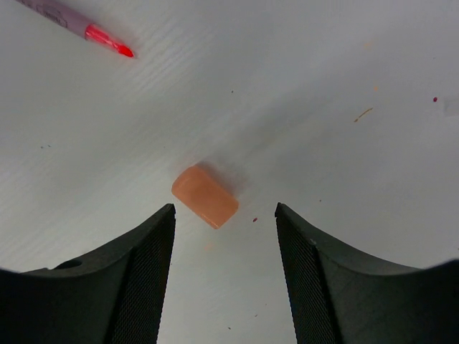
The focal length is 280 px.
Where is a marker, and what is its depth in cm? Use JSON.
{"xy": [66, 17], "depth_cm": 15.1}
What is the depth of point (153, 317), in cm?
10.7
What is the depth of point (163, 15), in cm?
15.7
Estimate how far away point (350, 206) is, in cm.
19.2
